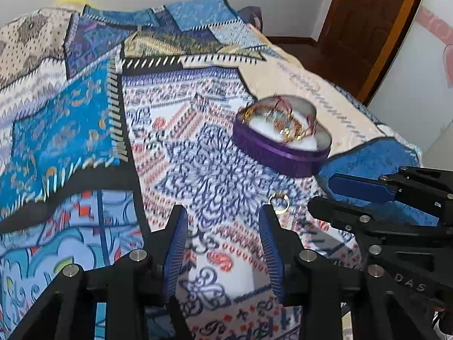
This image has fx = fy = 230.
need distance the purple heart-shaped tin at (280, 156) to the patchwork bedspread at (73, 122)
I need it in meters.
Approximately 0.215 m

